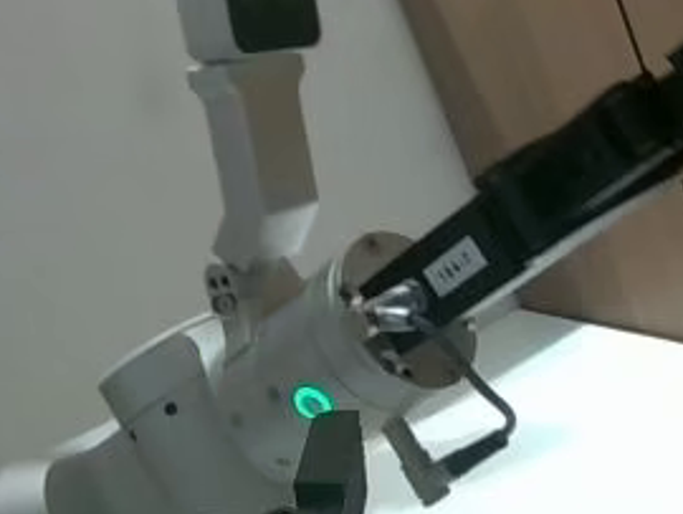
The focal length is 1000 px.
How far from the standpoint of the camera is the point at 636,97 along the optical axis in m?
0.230

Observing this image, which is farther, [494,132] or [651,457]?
[494,132]

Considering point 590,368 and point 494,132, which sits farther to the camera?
point 494,132

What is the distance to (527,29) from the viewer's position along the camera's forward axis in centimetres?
75.7

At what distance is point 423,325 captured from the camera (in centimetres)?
29.1

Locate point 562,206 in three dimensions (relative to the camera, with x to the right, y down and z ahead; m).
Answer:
(0.055, -0.013, 0.242)

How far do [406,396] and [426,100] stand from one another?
660 mm

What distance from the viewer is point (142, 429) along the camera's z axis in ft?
1.250

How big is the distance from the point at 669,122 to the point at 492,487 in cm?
47.2

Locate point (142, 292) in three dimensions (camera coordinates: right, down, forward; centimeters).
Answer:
(-16.2, 2.9, 87.1)

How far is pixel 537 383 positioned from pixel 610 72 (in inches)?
9.94

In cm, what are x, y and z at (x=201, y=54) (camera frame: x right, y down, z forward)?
(-4.4, -6.5, 32.6)

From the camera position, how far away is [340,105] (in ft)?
3.006

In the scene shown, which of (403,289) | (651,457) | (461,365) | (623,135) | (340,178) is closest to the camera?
(623,135)

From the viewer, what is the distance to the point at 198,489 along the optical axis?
1.225ft

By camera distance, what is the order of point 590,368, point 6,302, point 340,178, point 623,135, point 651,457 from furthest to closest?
1. point 340,178
2. point 6,302
3. point 590,368
4. point 651,457
5. point 623,135

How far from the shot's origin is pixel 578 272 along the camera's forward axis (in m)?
0.864

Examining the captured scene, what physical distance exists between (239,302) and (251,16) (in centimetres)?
9.7

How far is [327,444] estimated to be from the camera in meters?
0.169

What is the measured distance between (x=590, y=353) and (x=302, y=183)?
49.8 centimetres

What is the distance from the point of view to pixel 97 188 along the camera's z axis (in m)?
0.853

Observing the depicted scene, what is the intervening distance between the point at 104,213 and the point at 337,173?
204 mm
